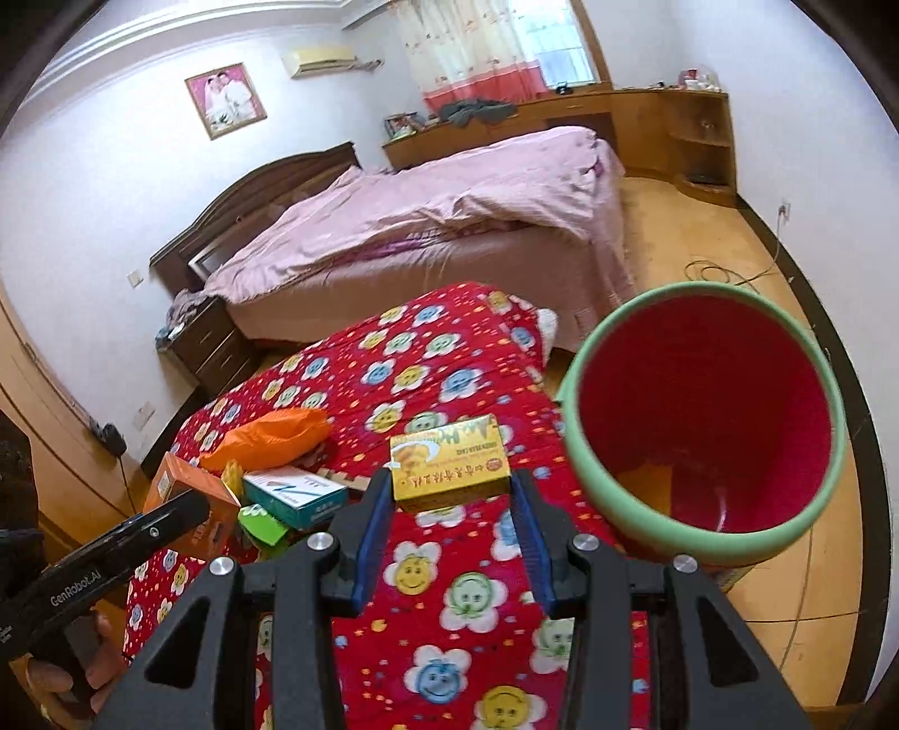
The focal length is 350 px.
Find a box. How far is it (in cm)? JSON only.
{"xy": [450, 465], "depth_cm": 11.6}
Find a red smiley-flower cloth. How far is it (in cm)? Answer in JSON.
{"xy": [454, 644], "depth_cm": 15.6}
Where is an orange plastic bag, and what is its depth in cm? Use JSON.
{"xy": [279, 437], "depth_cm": 26.1}
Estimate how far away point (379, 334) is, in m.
0.42
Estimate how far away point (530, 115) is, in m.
2.21
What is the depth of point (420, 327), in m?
0.40
